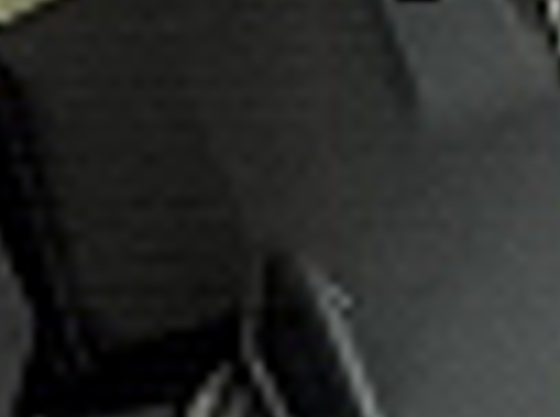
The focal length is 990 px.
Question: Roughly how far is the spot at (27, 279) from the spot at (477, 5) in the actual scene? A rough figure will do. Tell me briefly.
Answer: approx 39 cm

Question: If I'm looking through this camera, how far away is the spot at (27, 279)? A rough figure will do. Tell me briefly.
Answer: About 73 cm from the camera.

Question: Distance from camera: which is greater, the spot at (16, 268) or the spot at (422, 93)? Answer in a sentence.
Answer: That would be the spot at (16, 268).

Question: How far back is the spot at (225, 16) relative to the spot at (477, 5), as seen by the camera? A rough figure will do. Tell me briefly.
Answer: Close to 8 cm.

